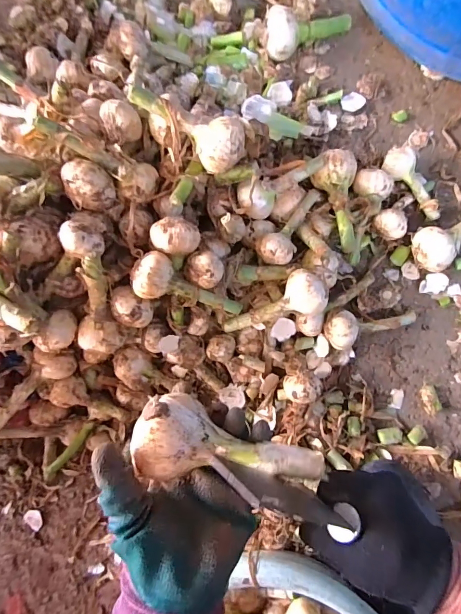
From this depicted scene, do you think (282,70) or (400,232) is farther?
(282,70)

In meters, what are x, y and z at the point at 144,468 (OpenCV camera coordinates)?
(-0.057, 0.109, 0.246)

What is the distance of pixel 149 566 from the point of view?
0.762 feet

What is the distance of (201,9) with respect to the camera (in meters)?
0.61

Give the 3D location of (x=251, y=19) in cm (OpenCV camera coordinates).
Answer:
(3.9, -47.6, 62.1)

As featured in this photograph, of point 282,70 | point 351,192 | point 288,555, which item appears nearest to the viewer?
point 288,555

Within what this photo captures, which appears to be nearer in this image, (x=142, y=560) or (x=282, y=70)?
(x=142, y=560)

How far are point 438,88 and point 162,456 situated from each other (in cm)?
64.5

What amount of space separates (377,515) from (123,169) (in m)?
0.41

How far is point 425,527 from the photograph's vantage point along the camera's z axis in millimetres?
240

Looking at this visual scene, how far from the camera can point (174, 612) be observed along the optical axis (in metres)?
0.22

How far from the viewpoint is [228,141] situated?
408 millimetres

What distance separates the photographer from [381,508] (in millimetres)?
238

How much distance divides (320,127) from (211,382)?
414mm

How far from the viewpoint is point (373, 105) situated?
0.56 m

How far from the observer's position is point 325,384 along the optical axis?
1.621 feet

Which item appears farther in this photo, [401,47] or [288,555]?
[401,47]

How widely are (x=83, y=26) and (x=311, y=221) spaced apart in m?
0.48

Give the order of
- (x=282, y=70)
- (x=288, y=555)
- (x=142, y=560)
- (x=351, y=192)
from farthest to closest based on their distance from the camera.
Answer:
(x=282, y=70), (x=351, y=192), (x=288, y=555), (x=142, y=560)

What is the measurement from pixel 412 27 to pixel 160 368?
2.046ft

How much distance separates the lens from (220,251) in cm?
48.7

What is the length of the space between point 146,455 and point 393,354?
379 mm

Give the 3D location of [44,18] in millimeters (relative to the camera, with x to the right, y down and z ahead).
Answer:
(-294, -464, 640)
